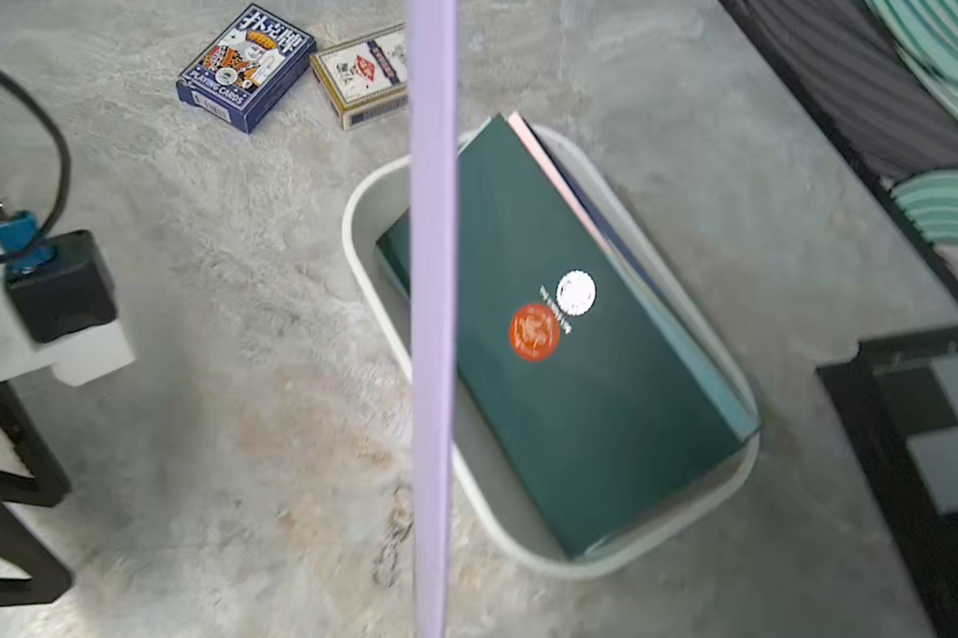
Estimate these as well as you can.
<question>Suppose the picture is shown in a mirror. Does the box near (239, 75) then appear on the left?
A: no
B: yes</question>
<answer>A</answer>
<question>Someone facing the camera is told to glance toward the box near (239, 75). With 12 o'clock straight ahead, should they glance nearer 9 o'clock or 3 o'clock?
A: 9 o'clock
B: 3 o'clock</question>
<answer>B</answer>
